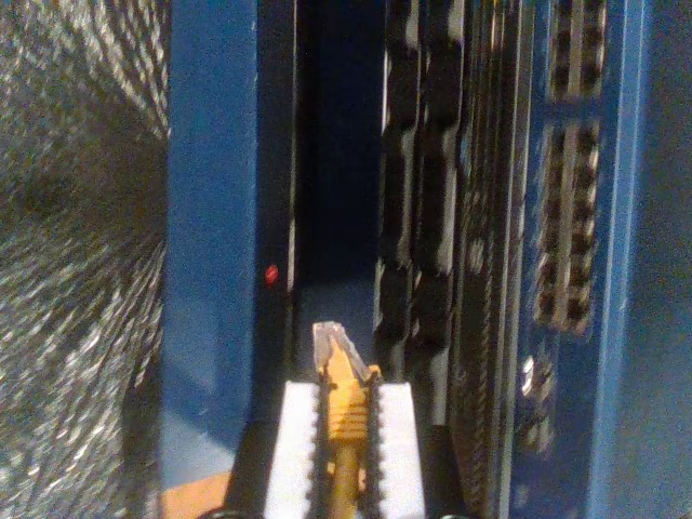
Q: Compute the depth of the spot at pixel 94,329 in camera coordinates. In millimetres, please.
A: It's about 368 millimeters away.
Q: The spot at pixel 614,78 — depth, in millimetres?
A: Its depth is about 271 millimeters.
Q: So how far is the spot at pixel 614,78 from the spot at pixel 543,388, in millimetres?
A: That's roughly 139 millimeters.
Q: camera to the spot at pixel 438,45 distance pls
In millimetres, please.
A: Roughly 325 millimeters.
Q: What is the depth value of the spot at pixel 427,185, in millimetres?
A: I'd say 331 millimeters.
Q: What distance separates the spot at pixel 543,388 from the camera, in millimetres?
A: That's 305 millimeters.
